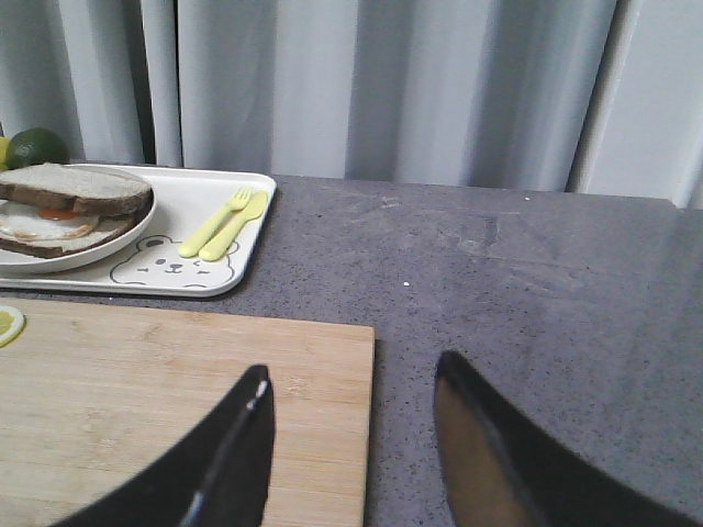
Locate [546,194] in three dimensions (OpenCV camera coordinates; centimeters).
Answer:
(26.4, -7.4, 72.1)

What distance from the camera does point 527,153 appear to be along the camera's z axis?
28.80 inches

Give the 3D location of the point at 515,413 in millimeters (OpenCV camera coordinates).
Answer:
(28, 27, 89)

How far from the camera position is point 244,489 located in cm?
8.8

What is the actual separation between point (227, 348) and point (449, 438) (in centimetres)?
33.0

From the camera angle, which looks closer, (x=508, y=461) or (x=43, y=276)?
(x=508, y=461)

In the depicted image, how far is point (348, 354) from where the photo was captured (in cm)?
41.1

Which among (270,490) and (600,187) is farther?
(600,187)

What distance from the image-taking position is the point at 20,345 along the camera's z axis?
0.41 metres

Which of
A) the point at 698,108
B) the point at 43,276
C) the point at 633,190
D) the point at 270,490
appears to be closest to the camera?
the point at 270,490

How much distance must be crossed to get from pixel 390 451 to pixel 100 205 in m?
0.36

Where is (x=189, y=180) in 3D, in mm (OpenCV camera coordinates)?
(-203, -90, 696)

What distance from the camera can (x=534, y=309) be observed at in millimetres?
500

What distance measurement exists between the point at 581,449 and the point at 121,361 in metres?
0.33

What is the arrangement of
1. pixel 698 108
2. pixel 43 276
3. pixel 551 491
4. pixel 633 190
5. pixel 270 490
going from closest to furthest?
pixel 551 491
pixel 270 490
pixel 43 276
pixel 698 108
pixel 633 190

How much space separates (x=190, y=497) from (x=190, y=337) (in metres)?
0.37

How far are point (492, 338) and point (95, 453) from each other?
1.012 ft

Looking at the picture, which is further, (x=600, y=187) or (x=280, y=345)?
(x=600, y=187)

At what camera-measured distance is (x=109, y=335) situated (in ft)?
1.37

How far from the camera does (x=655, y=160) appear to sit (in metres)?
0.70

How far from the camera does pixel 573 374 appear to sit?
1.400 ft

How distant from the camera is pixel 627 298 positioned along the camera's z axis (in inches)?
20.55

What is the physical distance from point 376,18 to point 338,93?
0.327 feet
